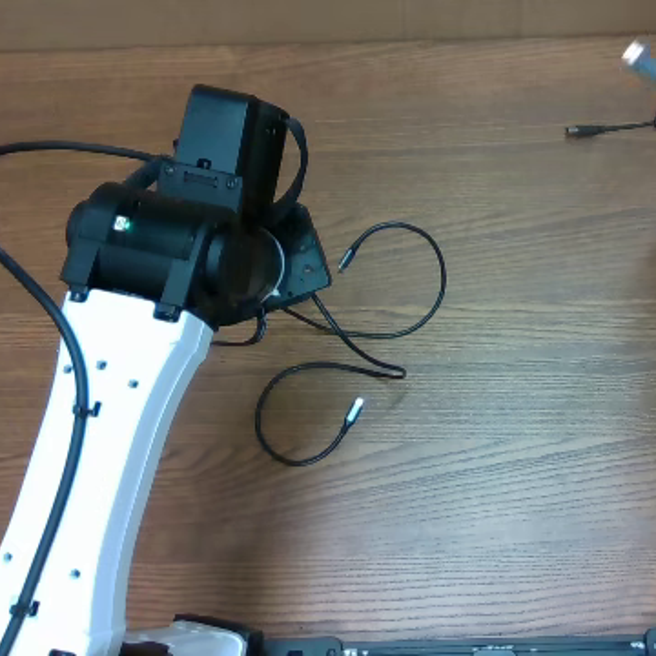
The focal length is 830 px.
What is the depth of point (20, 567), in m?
0.387
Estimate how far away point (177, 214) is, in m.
0.426
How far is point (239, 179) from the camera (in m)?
0.479
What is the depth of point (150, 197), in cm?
43.4
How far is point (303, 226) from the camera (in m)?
0.603
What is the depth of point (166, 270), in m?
0.417
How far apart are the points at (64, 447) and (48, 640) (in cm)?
8.8
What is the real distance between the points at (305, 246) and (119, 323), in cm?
20.7
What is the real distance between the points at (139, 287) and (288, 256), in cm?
19.4
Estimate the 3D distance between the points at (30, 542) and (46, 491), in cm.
2.4
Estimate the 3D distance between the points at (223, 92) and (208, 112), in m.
0.014
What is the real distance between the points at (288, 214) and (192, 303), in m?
0.194
